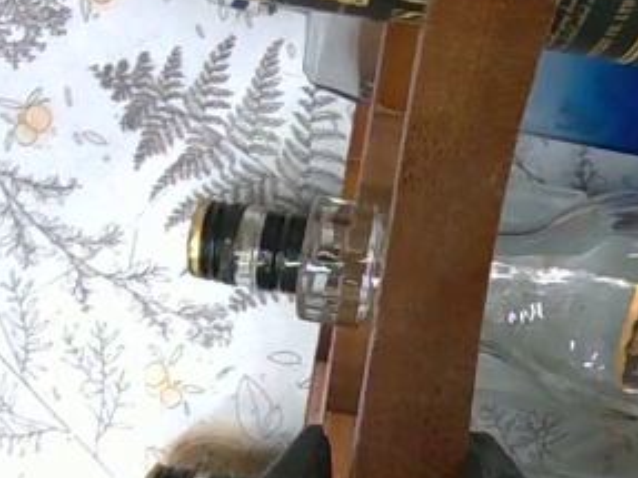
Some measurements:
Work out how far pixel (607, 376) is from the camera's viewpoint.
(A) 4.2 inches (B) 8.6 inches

B

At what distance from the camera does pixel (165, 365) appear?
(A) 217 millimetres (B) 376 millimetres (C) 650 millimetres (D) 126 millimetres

B

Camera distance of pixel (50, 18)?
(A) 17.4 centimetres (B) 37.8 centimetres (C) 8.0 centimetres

B

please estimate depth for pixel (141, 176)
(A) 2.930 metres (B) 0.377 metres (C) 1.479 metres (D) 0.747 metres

B

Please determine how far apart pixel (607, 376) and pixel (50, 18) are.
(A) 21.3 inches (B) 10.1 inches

B

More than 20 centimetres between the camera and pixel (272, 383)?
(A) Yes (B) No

A

